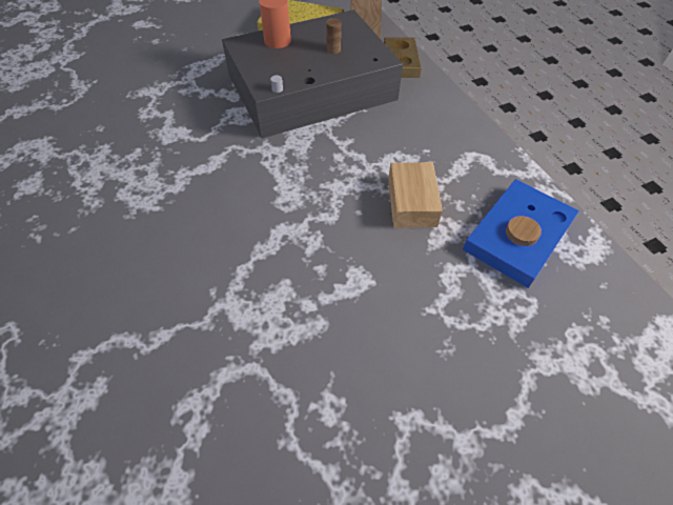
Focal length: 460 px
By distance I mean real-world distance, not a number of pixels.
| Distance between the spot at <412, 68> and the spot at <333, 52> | 11.8 centimeters |
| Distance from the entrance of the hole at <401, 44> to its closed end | 0.6 centimeters |
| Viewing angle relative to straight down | 35° |
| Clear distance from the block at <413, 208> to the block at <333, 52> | 12.2 centimeters |
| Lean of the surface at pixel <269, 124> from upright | 0° |
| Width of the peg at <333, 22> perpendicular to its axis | 1.8 centimeters |
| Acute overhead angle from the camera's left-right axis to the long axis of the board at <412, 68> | 89° |
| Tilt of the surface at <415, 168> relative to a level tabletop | 0° |
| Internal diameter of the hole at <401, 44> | 2.2 centimeters |
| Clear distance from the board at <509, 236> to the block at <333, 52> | 19.5 centimeters |
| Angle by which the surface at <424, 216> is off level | 88° |
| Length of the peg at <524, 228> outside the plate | 0.8 centimeters |
